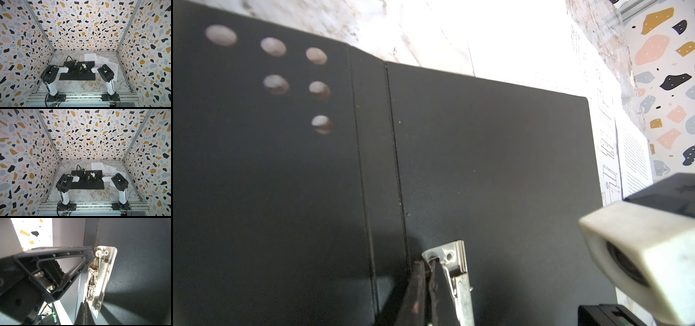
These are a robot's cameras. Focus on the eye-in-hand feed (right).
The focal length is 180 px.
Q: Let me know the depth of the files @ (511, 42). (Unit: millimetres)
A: 181 millimetres.
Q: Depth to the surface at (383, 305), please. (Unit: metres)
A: 0.087 metres.
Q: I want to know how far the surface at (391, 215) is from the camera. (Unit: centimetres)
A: 9.3 centimetres.
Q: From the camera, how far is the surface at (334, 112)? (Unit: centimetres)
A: 8.6 centimetres.
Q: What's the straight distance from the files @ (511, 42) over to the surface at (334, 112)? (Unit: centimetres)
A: 18.4 centimetres.
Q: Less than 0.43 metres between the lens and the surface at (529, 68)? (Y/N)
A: Y.
